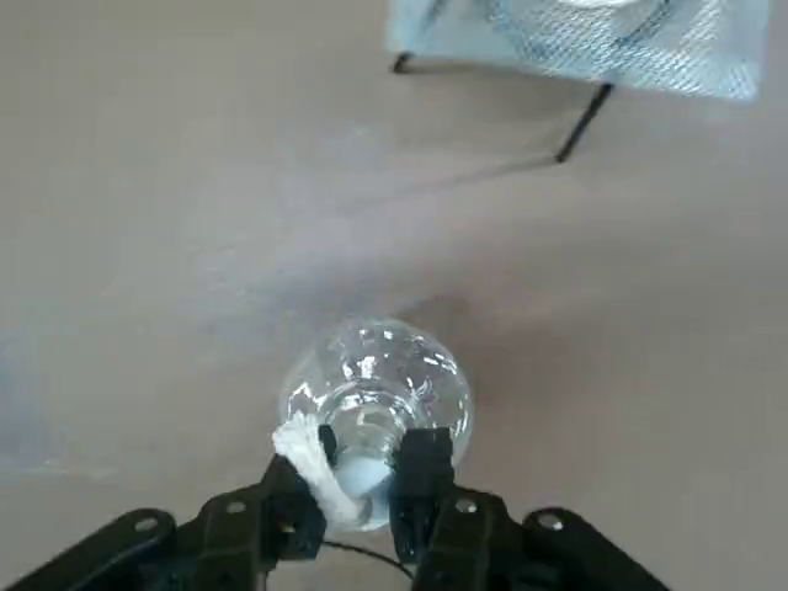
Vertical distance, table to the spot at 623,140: 0 mm
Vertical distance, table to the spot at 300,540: 199 mm
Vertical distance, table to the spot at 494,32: 127 mm
